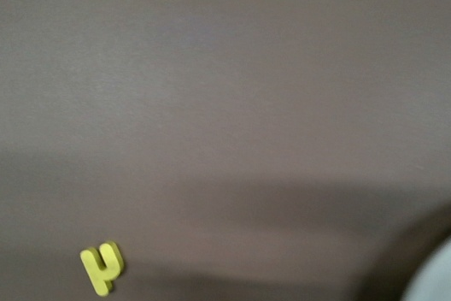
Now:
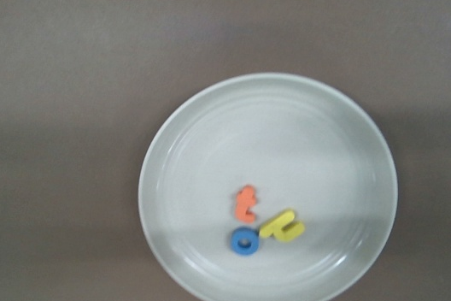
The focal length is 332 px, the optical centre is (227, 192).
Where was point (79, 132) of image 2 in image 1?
[311, 223]
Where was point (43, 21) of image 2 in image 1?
[310, 90]
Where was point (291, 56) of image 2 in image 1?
out of view
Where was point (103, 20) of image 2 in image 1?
[385, 100]
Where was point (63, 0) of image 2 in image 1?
[344, 71]
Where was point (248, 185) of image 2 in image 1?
out of view
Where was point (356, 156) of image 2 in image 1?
out of view
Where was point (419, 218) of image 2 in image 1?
out of view
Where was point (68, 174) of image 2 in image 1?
[279, 271]
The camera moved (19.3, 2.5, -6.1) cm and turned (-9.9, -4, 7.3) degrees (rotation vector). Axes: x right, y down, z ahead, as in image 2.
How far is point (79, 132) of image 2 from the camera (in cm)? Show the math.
Match in image 1: (311, 223)
Lens distortion: small
Without the rotation = (311, 223) rotated by (9.9, 4, -7.3) degrees = (336, 153)
Parallax in x = 336 - 79 = 257 px
Pixels from centre = 336 - 227 = 109 px
Depth = (focal length * move right - pixels from centre * move ahead) / parallax = (332 * 19.3 - 109 * (-6.1)) / 257 = (6407.6 - (-664.9)) / 257 = 7072.5 / 257 = 27.5 cm
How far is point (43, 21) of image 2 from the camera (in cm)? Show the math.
Match in image 1: (310, 90)
Lens distortion: small
Without the rotation = (310, 90) rotated by (9.9, 4, -7.3) degrees = (324, 8)
Parallax in x = 324 - 43 = 281 px
Pixels from centre = 324 - 227 = 97 px
Depth = (focal length * move right - pixels from centre * move ahead) / parallax = (332 * 19.3 - 97 * (-6.1)) / 281 = (6407.6 - (-591.7)) / 281 = 6999.3 / 281 = 24.9 cm
